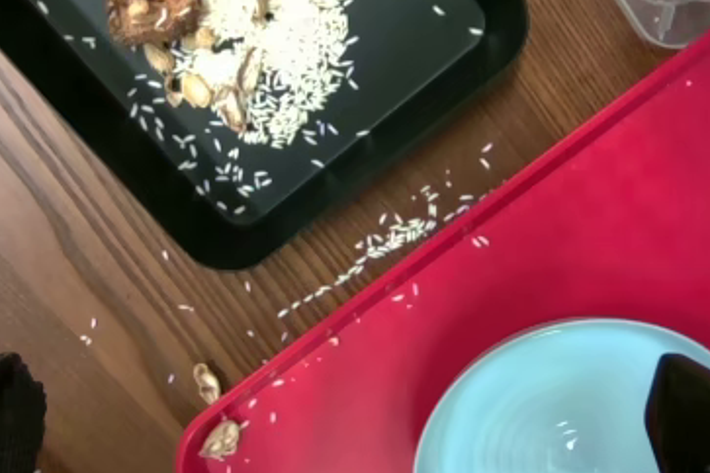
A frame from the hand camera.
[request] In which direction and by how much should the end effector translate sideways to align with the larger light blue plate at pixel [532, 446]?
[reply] right by 10.4 cm
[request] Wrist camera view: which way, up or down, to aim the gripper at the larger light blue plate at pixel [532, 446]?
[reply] down
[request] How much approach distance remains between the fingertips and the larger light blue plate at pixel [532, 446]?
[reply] 17.6 cm
